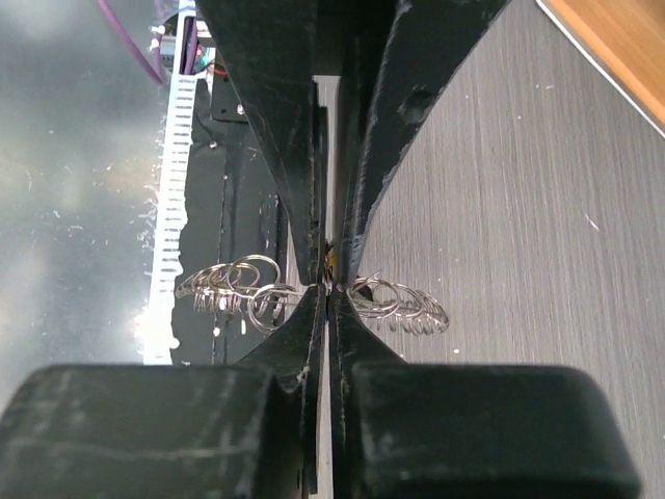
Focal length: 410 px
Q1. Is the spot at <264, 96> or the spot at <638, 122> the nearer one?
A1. spot at <264, 96>

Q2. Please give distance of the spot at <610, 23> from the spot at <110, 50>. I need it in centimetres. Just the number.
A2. 63.9

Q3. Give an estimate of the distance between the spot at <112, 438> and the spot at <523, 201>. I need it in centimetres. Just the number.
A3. 52.6

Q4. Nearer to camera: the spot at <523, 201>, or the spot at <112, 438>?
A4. spot at <112, 438>

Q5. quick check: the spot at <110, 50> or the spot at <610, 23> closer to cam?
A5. spot at <110, 50>

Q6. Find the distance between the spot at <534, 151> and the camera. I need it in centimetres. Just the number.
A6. 50.6

